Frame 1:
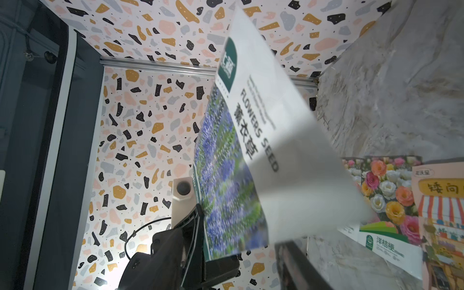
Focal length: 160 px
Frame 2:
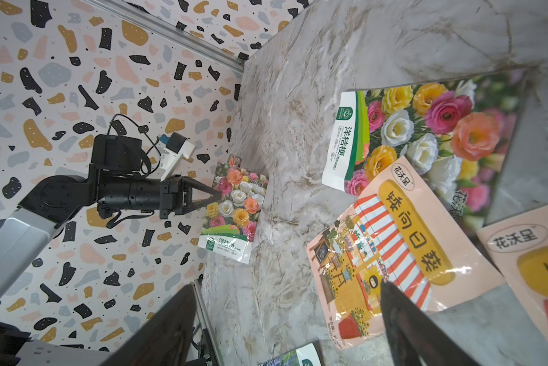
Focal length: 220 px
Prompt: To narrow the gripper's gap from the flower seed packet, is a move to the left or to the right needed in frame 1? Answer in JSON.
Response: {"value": "right"}

